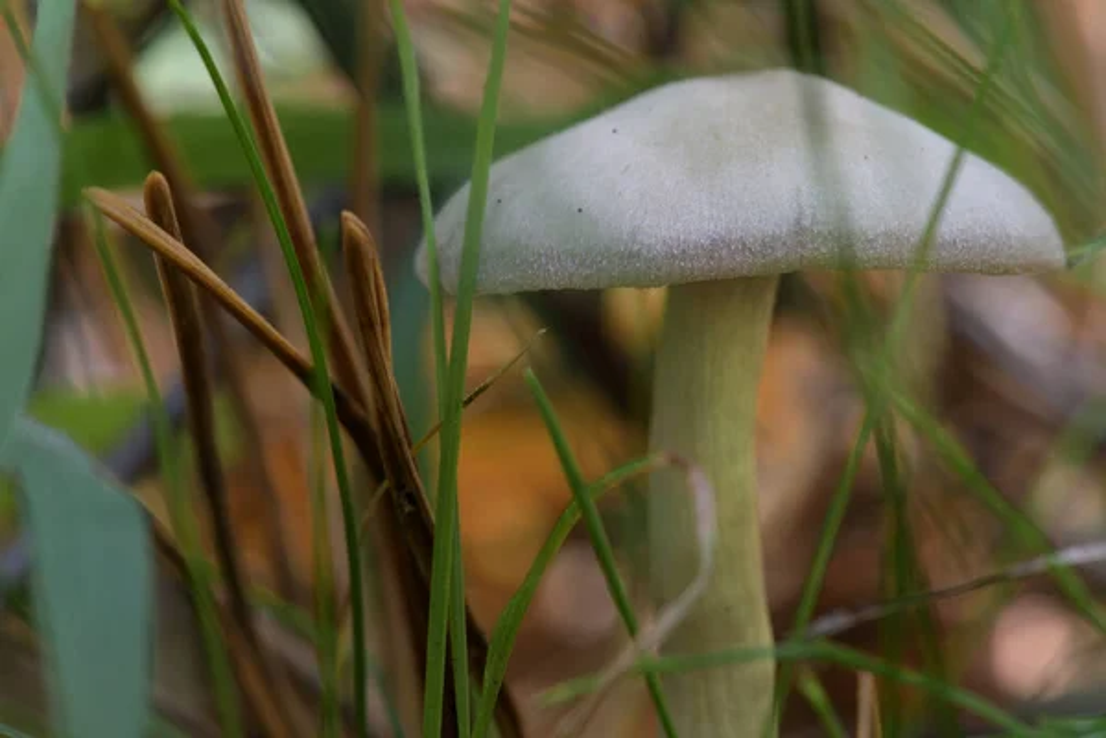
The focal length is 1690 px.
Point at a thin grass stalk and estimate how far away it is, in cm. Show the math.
Pixel: (200, 403)
Edges: (155, 174), (251, 639)
Size in the image = sqrt((251 - 155)^2 + (639 - 174)^2) = 475 px
Real size ≈ 4.2 cm
Distance = focal length * real size / size in the image = 1690 * 4.2 / 475 = 14.9 cm
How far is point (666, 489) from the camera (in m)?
0.172
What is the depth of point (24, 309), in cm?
12.2
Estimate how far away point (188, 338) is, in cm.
14.8
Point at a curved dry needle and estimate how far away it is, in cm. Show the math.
Pixel: (225, 301)
Edges: (85, 190), (369, 427)
Size in the image = sqrt((369 - 85)^2 + (427 - 190)^2) = 370 px
Real size ≈ 3.0 cm
Distance = focal length * real size / size in the image = 1690 * 3.0 / 370 = 13.7 cm
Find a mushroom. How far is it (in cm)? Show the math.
Pixel: (723, 270)
Edges: (679, 724), (773, 71)
Size in the image = sqrt((773 - 679)^2 + (724 - 71)^2) = 660 px
Real size ≈ 5.8 cm
Distance = focal length * real size / size in the image = 1690 * 5.8 / 660 = 14.9 cm
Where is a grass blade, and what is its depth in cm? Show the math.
Pixel: (177, 500)
Edges: (96, 216), (240, 733)
Size in the image = sqrt((240 - 96)^2 + (733 - 216)^2) = 537 px
Real size ≈ 4.5 cm
Distance = focal length * real size / size in the image = 1690 * 4.5 / 537 = 14.2 cm
